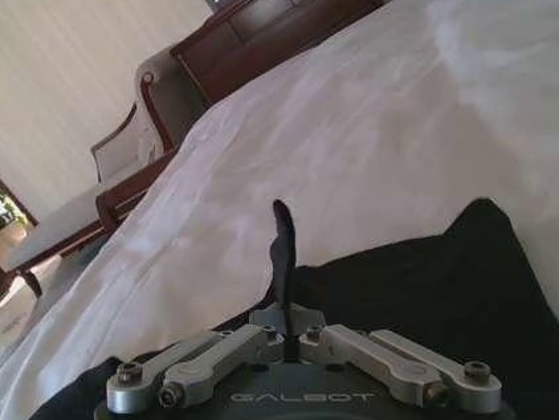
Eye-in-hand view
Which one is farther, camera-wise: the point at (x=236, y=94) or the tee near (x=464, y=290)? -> the point at (x=236, y=94)
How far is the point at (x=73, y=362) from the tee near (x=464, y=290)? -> about 39.6 cm
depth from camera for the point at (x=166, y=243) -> about 67.1 cm
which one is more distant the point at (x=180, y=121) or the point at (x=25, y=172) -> the point at (x=25, y=172)
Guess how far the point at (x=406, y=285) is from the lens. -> about 33.5 cm
